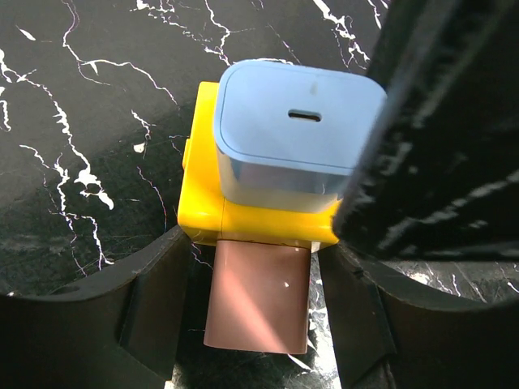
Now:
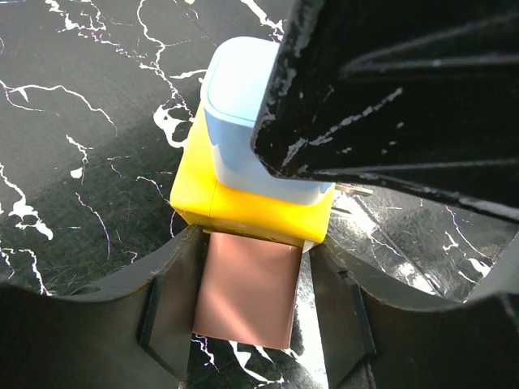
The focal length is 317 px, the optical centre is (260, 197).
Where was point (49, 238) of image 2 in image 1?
[110, 208]
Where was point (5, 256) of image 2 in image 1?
[68, 221]
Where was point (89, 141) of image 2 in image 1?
[153, 118]
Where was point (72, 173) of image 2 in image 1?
[135, 147]
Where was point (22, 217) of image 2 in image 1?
[86, 185]
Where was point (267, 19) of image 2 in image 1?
[330, 13]
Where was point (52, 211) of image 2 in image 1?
[114, 182]
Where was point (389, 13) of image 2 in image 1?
moved
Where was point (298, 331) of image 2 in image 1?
hidden
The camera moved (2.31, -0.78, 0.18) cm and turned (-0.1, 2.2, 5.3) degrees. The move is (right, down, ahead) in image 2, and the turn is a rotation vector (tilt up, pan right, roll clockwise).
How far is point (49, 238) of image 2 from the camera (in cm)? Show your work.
Same point in image 1: (110, 208)
Lens distortion: small
Corrected for the turn = (110, 208) rotated by (0.1, -2.2, -5.3) degrees = (97, 222)
Disparity in x = 97 - 49 = 48 px
Pixels from centre = 97 - 260 = -163 px
Depth = (focal length · move right - pixels from centre · move ahead) / disparity = (317 · 2.31 - (-163) · 0.18) / 48 = (732.27 - (-29.34)) / 48 = 761.61 / 48 = 15.9 cm
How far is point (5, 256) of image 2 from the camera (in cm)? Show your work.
Same point in image 1: (68, 221)
Lens distortion: small
Corrected for the turn = (68, 221) rotated by (0.1, -2.2, -5.3) degrees = (54, 240)
Disparity in x = 54 - 5 = 49 px
Pixels from centre = 54 - 260 = -206 px
Depth = (focal length · move right - pixels from centre · move ahead) / disparity = (317 · 2.31 - (-206) · 0.18) / 49 = (732.27 - (-37.08)) / 49 = 769.35 / 49 = 15.7 cm
